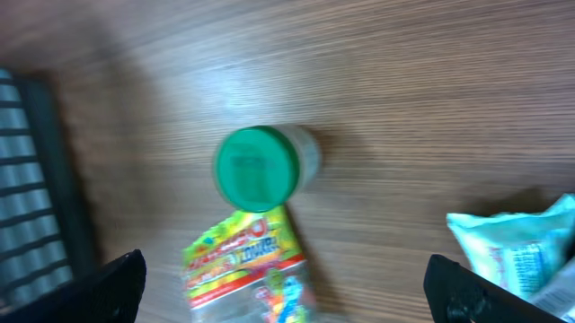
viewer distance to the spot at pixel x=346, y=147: 277mm.
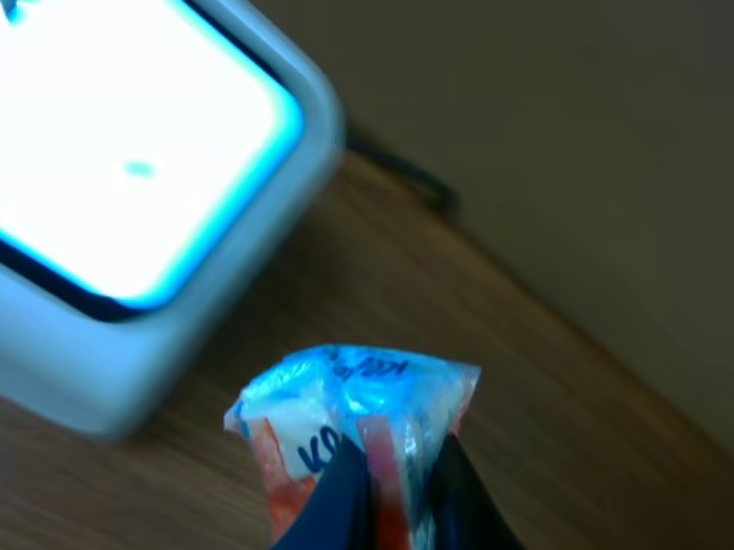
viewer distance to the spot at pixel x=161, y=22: 138mm.
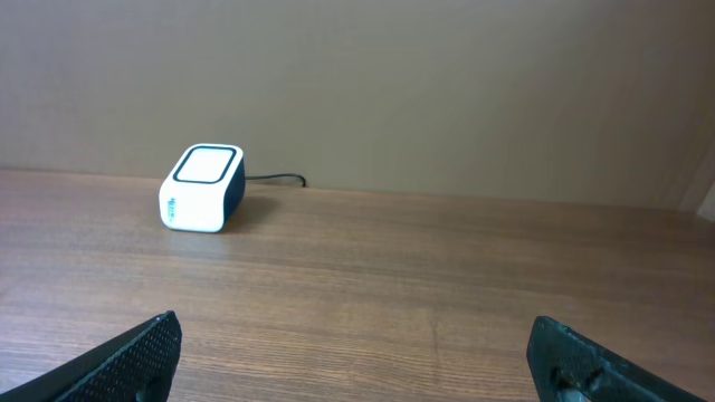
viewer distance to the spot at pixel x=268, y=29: 543mm.
